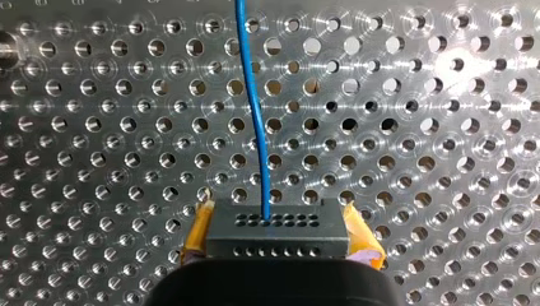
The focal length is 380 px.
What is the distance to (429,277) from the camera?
0.22 meters

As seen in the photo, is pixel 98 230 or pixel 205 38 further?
pixel 98 230

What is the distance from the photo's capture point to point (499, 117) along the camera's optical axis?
193mm

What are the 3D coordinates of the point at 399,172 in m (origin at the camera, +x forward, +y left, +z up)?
(0.205, -0.068, -0.005)

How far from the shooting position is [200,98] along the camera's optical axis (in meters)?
0.20

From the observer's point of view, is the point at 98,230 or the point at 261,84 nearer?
the point at 261,84

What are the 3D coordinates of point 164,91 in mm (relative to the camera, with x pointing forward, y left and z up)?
(207, 58, 39)

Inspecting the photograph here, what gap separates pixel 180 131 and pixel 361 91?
9.9cm

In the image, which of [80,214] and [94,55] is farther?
[80,214]

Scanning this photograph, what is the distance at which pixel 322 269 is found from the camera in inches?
3.21

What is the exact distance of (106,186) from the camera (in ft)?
0.73

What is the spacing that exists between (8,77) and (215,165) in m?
0.12

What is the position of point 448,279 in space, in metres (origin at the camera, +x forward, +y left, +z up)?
(0.220, -0.101, -0.066)

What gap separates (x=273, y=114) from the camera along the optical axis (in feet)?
0.67

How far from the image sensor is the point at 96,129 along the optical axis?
21.6 cm

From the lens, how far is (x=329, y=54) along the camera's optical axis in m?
0.19

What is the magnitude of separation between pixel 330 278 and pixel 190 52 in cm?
15.4

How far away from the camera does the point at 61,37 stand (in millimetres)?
202

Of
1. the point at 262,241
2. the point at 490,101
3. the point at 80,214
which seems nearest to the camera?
the point at 262,241

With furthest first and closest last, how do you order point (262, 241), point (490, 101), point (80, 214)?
point (80, 214) → point (490, 101) → point (262, 241)

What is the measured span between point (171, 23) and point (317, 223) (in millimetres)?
138

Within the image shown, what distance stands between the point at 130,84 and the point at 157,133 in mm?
29

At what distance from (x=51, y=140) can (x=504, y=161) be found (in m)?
0.25
